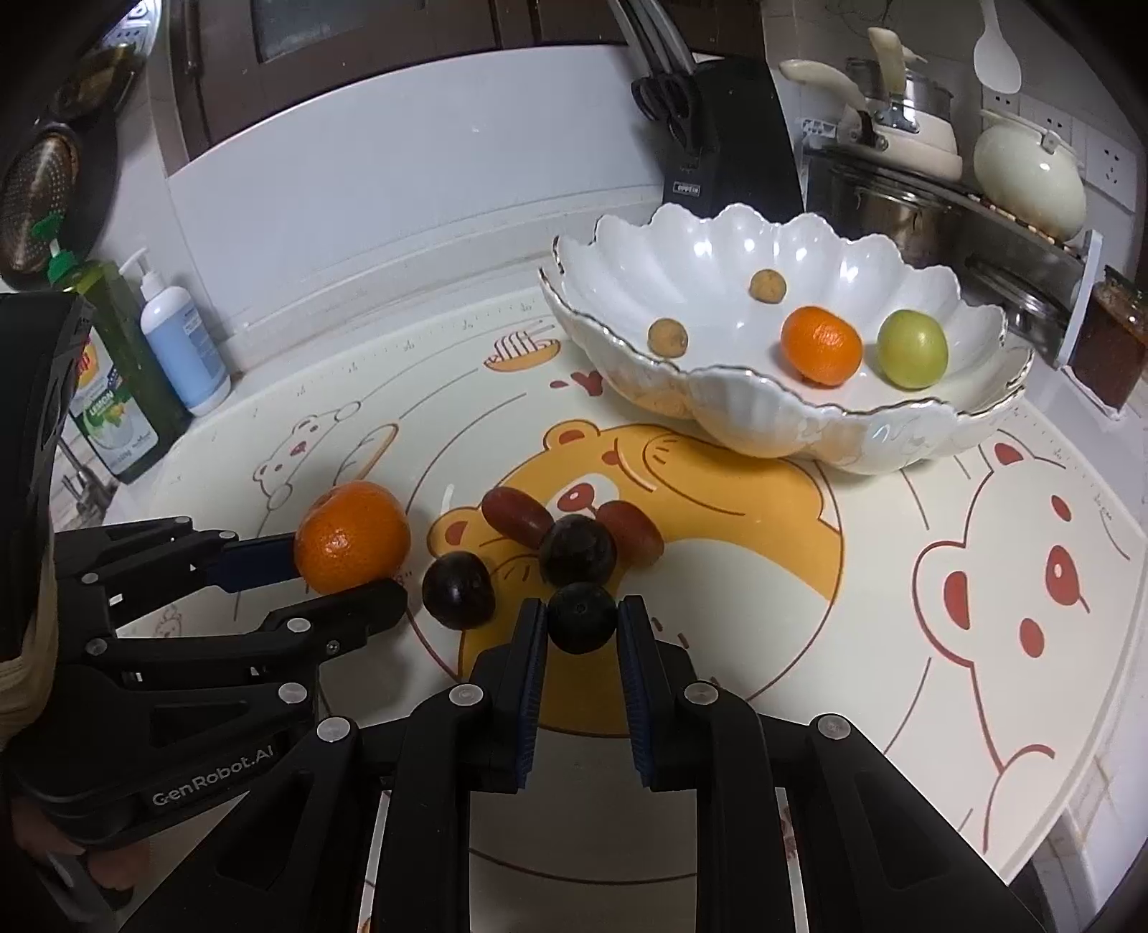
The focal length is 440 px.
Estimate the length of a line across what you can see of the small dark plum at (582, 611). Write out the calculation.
True span: about 2.1 cm
Edges: (582, 583), (582, 654)
Apparent span = 654 - 583 = 71 px
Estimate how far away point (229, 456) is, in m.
0.259
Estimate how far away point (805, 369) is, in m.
0.204
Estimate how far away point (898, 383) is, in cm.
20.4
